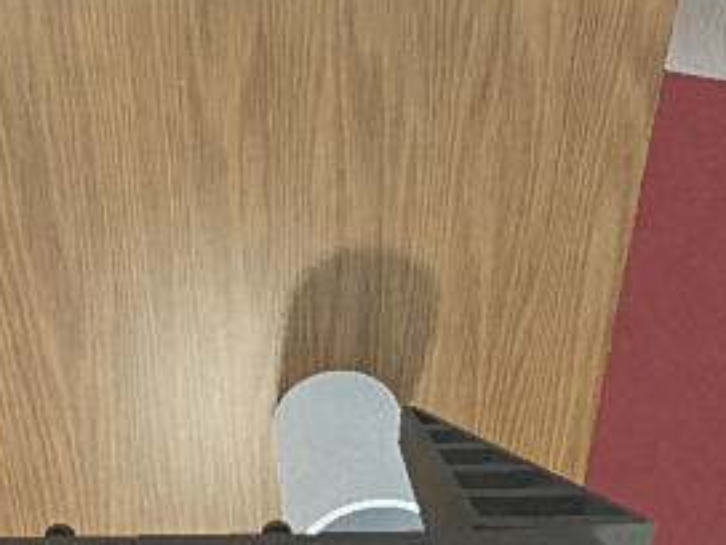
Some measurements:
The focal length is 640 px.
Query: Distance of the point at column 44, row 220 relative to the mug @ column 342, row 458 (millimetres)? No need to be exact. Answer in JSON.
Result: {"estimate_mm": 162}
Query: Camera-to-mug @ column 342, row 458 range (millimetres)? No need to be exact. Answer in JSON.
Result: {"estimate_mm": 267}
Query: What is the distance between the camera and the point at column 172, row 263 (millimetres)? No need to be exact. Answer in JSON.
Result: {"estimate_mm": 281}
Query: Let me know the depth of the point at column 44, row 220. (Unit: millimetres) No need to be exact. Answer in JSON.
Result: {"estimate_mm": 259}
